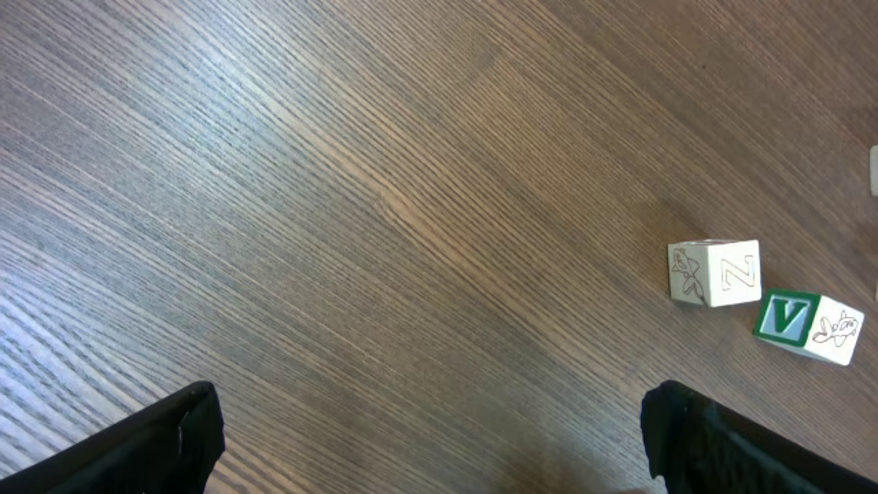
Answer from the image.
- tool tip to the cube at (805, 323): 22.9 cm
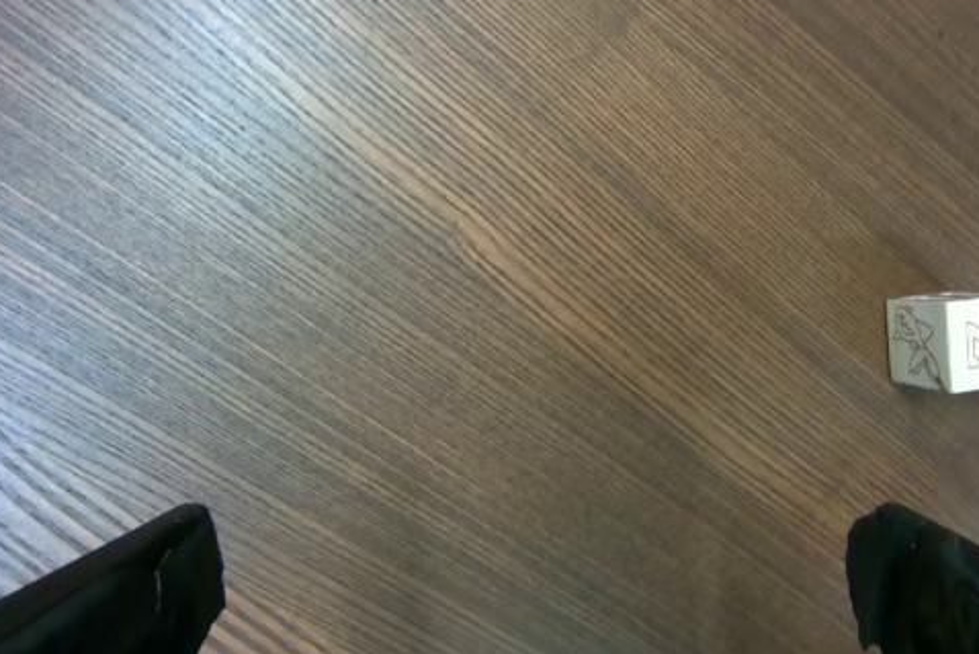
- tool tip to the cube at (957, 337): 17.8 cm
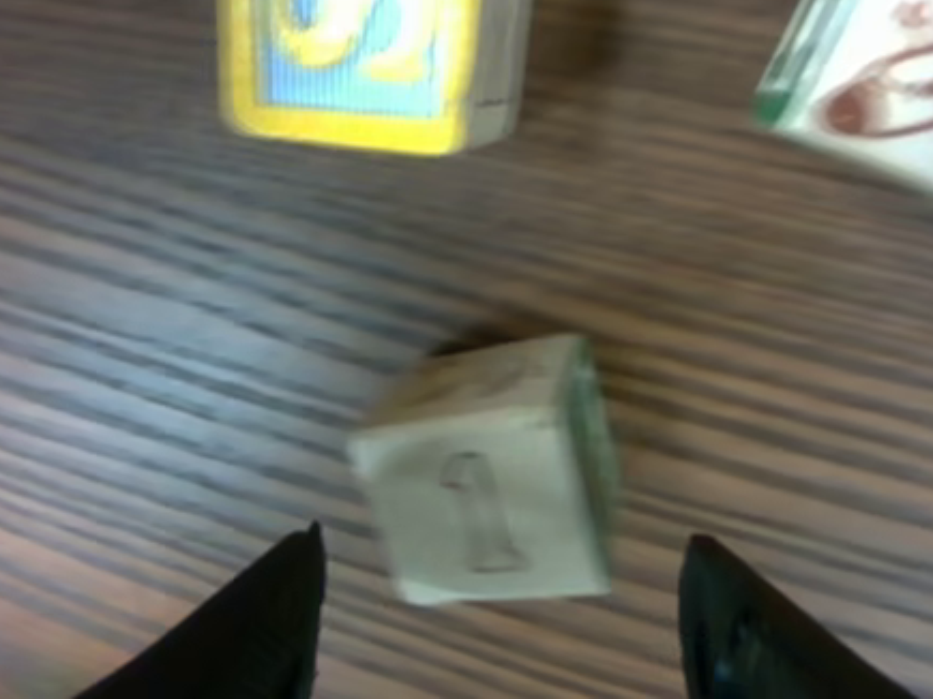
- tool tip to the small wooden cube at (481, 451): 1.6 cm
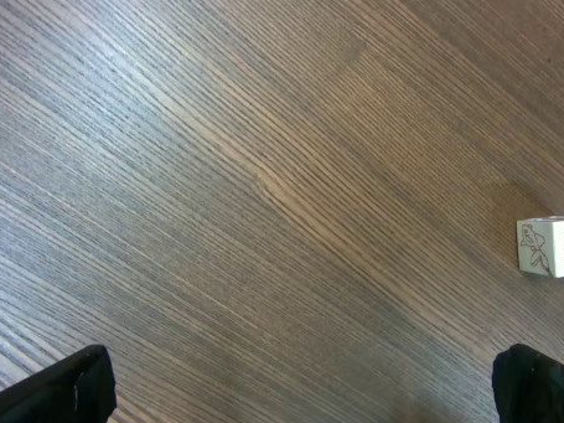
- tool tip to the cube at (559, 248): 17.8 cm
